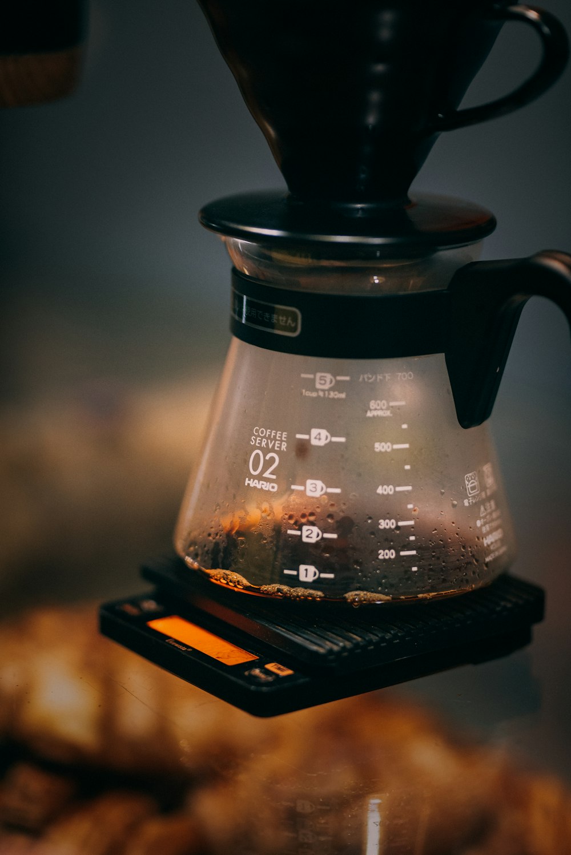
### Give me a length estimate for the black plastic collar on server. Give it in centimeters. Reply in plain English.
The estimated length of the black plastic collar on server is 8 centimetres.

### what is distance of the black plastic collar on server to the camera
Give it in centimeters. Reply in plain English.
The black plastic collar on server appears at a camera distance of 62 centimetres.

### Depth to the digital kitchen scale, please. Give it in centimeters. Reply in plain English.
The digital kitchen scale is at a depth of 62 centimetres.

